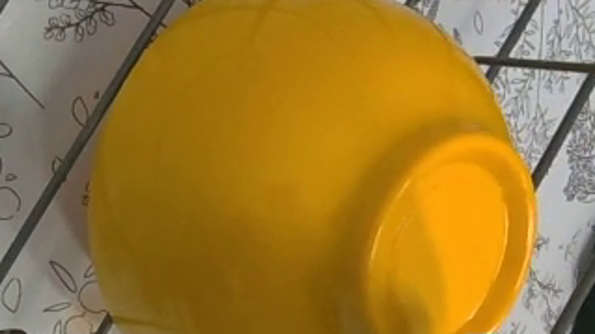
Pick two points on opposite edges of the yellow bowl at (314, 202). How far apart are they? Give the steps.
Real size ≈ 9.3 cm
Edge pixels: (100, 284), (497, 108)
Size in pixels = √((497 - 100)² + (284 - 108)²) = 434 px
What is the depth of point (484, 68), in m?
0.262
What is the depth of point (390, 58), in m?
0.141
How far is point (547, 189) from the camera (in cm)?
30.8
